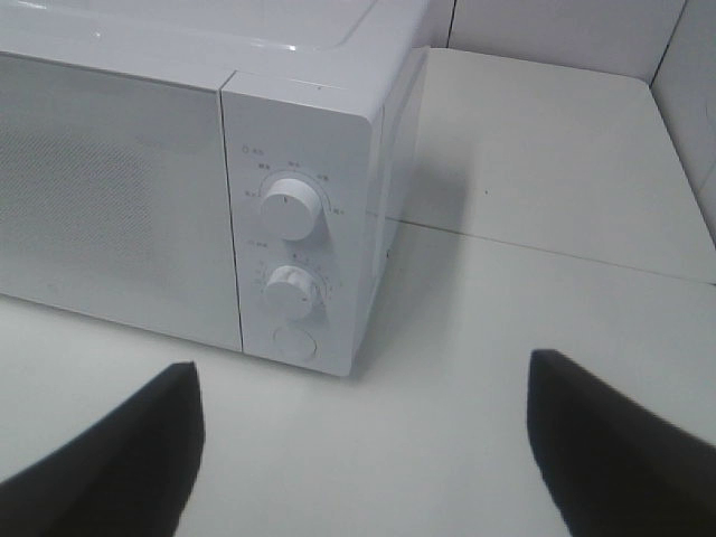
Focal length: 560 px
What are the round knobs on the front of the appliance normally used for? They are normally turned by hand to adjust the appliance's settings.
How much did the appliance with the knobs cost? The photo can't tell us what the appliance cost.
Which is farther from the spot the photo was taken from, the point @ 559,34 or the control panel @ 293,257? It would be the point @ 559,34.
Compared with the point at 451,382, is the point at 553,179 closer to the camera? No.
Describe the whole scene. A pale grey or white appliance stands at the upper left on a light, plain surface, with a perforated panel and a section with two round knobs, one above the other, on its front. The space to its right is empty, with pale panels behind it. Two dark, blurry gripper fingers reach in from the bottom corners.
